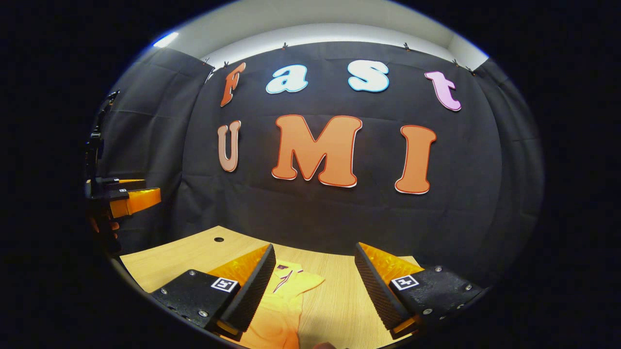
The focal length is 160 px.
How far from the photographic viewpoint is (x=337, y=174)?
57.6 cm

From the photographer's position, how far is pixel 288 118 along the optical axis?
59.7cm

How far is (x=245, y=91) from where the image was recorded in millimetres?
660

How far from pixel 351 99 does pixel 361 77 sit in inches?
6.24

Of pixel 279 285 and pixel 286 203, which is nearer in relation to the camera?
pixel 279 285

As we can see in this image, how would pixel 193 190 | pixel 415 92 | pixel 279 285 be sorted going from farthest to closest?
pixel 193 190, pixel 415 92, pixel 279 285

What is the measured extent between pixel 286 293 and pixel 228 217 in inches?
24.16

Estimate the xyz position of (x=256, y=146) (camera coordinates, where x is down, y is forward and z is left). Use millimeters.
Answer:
(-165, 660, 248)

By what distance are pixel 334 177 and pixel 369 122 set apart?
0.918 feet

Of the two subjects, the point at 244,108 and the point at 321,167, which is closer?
the point at 321,167

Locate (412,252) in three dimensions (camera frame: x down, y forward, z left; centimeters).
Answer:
(39.0, 53.4, -47.4)

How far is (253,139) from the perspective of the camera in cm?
66.0

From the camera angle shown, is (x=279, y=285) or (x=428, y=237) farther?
(x=428, y=237)

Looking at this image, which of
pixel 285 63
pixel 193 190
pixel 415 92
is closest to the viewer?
pixel 415 92

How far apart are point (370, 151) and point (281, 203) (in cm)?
44.0

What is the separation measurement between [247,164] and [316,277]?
615 millimetres

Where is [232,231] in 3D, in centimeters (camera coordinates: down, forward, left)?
(33.8, 74.5, 44.0)

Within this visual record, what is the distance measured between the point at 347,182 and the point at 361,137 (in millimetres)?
195

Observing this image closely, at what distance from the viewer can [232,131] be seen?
68.5 cm

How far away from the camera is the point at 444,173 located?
0.457 metres

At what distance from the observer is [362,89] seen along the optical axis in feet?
1.716

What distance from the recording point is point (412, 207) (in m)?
0.517

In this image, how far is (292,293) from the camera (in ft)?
1.092
